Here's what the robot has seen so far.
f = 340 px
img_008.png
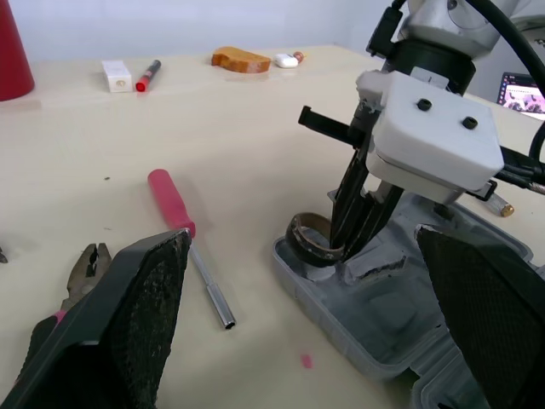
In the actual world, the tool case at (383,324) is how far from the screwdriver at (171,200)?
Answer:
18.3 cm
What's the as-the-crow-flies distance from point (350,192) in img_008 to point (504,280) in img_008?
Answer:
14.4 cm
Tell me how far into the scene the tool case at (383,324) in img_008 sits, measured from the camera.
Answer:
21.6 cm
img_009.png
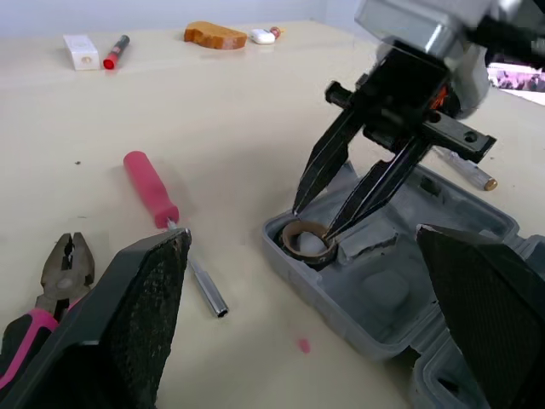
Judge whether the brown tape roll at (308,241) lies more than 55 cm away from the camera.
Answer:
no
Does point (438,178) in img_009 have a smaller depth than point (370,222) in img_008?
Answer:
no
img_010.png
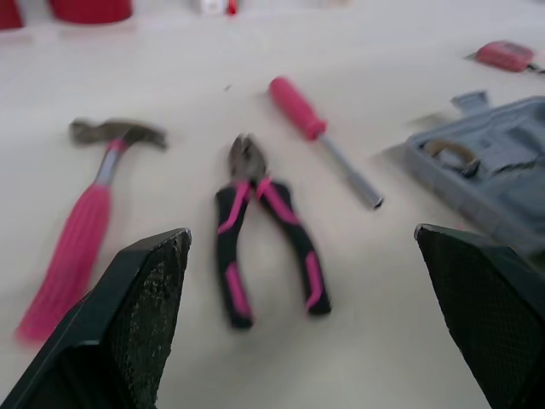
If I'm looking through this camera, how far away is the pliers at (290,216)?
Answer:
19.9 cm
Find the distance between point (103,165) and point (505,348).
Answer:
23.9 cm
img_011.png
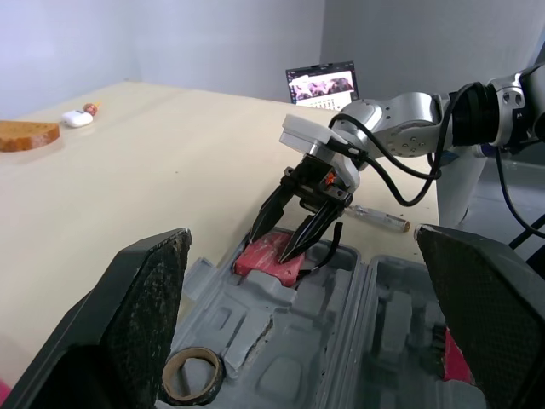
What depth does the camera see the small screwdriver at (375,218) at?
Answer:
39.7 cm
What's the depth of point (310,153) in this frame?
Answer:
30.7 cm
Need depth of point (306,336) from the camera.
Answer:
25.6 cm
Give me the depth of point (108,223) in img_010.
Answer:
20.5 cm
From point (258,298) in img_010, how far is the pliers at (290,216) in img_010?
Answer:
5.0 cm
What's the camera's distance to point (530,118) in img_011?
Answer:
30.0 cm
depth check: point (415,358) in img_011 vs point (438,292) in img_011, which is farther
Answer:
point (415,358) in img_011
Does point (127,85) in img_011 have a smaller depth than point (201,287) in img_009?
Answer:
no
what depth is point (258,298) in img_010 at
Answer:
18.0 cm
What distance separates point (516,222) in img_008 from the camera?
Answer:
34.7 cm
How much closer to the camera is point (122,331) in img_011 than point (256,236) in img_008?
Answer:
22.3 cm
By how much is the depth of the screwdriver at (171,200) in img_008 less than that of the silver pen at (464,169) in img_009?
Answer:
10.4 cm
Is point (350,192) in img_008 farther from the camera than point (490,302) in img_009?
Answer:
yes
